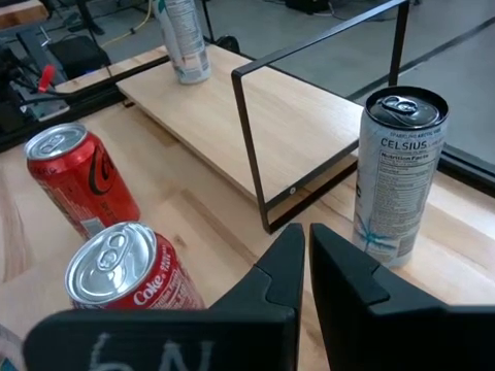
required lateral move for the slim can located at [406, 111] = right
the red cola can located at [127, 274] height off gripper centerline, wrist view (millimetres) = 59 down
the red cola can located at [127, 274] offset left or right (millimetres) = 97 left
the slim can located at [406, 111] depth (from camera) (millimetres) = 218
